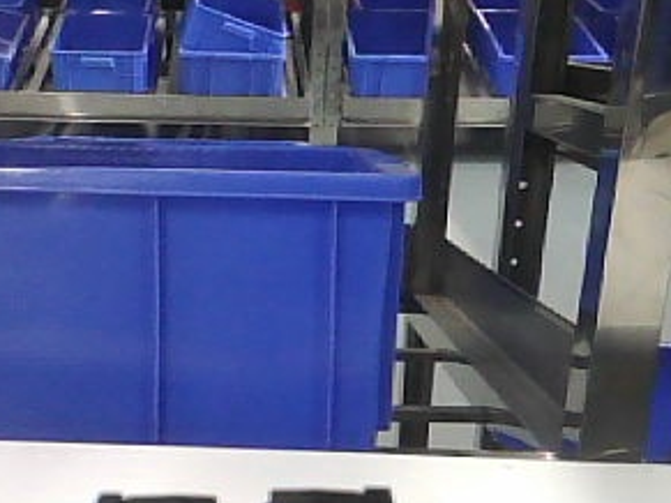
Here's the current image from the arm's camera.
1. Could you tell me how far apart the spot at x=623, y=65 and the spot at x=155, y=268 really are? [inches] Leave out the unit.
10.8
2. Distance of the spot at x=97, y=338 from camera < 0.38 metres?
no
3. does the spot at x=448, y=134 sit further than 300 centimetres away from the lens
no
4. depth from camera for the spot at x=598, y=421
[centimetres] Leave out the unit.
67.5
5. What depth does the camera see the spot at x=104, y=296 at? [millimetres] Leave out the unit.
628
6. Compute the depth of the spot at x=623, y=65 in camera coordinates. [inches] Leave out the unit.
24.9
